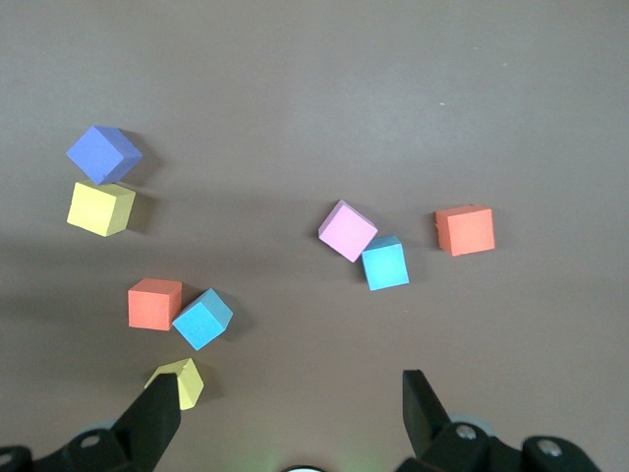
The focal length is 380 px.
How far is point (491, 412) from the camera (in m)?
0.665
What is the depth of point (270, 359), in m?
0.651
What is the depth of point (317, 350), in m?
0.645
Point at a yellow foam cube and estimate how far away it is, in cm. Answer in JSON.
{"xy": [101, 206], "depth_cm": 53.7}
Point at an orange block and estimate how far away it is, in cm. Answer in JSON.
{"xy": [464, 226], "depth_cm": 53.6}
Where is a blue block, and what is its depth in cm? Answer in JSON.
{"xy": [103, 152], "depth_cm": 52.1}
